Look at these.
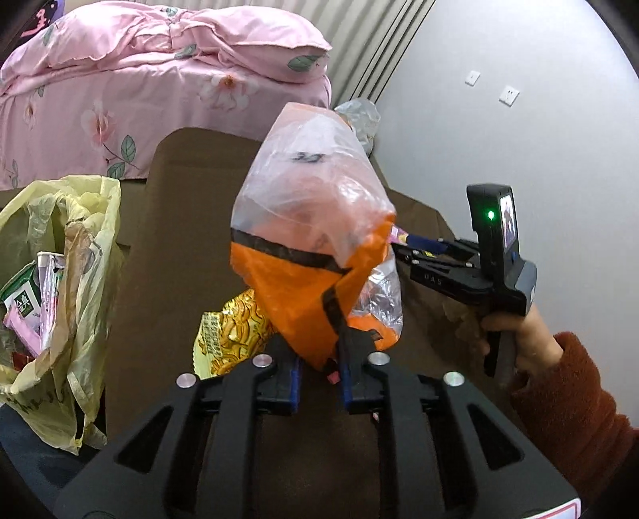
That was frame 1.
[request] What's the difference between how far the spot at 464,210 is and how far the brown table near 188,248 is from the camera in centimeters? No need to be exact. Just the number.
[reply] 73
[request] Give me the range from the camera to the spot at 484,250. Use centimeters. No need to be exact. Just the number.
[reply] 17
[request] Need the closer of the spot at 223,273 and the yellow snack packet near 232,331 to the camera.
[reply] yellow snack packet near 232,331
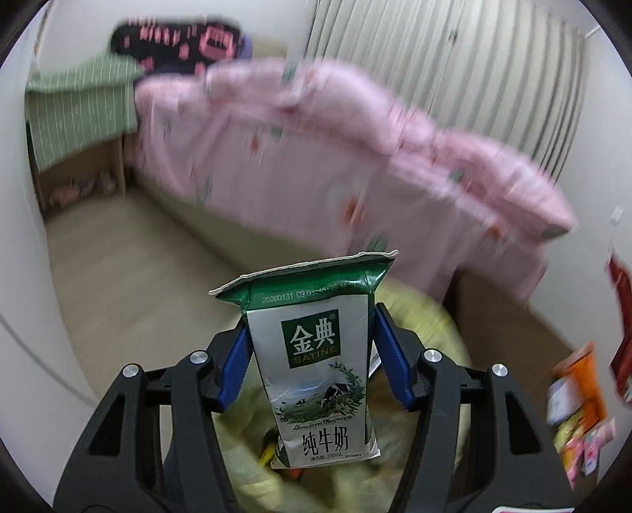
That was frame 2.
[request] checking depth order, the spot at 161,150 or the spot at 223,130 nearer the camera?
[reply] spot at 223,130
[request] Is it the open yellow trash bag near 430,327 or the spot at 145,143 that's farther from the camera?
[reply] spot at 145,143
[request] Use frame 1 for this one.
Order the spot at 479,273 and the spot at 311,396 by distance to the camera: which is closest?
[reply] spot at 311,396
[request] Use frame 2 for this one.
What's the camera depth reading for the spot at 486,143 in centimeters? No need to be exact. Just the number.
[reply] 39
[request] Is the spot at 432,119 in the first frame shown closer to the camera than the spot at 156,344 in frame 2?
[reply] No
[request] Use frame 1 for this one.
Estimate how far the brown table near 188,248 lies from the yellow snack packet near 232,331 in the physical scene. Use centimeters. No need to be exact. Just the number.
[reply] 10
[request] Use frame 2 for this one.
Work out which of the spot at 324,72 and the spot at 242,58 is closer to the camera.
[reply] spot at 324,72
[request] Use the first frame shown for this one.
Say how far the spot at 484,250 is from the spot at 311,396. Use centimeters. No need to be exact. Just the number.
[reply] 18
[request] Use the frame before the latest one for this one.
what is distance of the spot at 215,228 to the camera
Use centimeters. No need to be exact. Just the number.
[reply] 19
